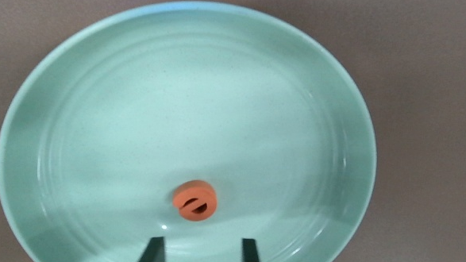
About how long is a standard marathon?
About 42.2 kilometres
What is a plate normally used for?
Serving or holding food
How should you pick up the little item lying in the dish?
Close your fingers gently around its sides and lift it straight up.
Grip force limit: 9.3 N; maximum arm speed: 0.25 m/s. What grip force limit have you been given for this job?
9.3 N
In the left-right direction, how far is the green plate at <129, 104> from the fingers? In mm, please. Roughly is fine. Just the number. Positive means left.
39
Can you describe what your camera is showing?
A small, rounded orange object with a dark slit and opening sits on a pale blue-green plate on a brownish surface, with two dark gripper tips at the bottom edge.
